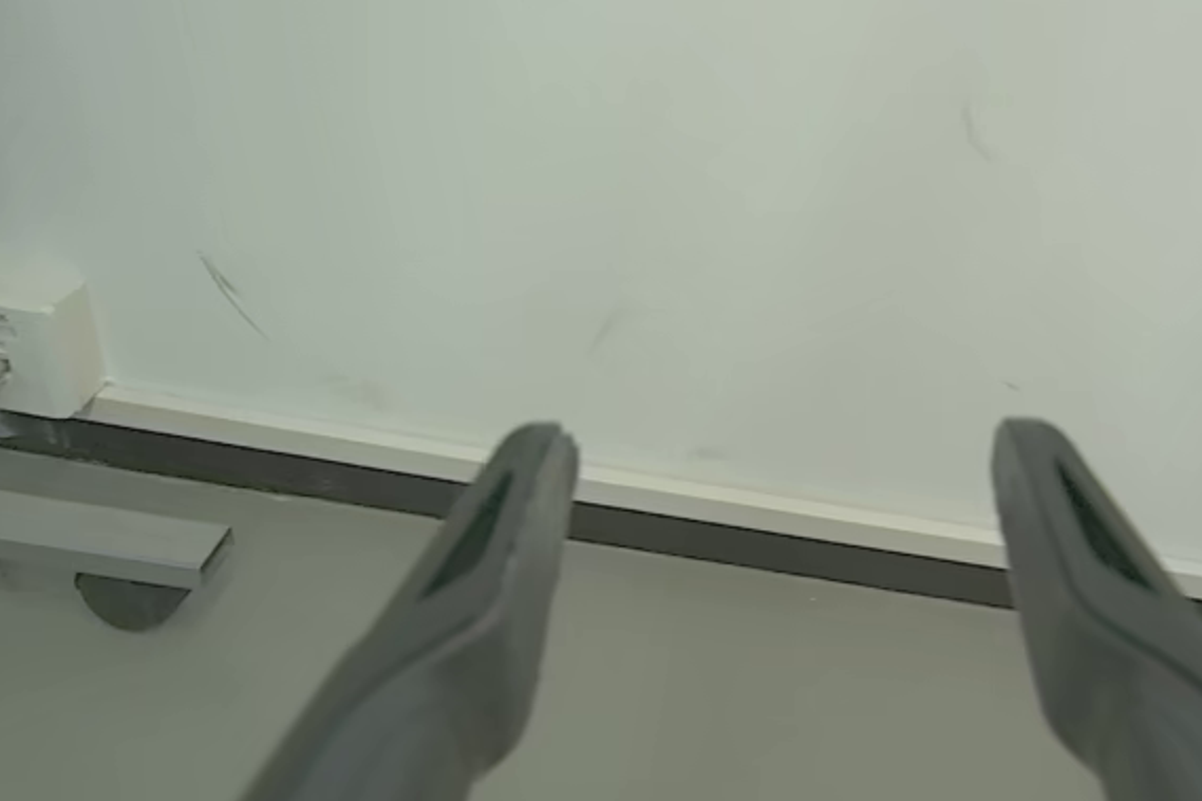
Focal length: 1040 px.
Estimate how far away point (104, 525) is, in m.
0.596
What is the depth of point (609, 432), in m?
0.704
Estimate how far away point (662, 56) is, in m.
0.572
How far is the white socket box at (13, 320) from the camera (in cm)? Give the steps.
Actual size ≈ 9.6 cm
Edges: (13, 265), (13, 411)
Apparent size = 411 - 265 = 146 px
Distance from the camera = focal length * actual size / apparent size = 1040 * 9.6 / 146 = 68.4 cm
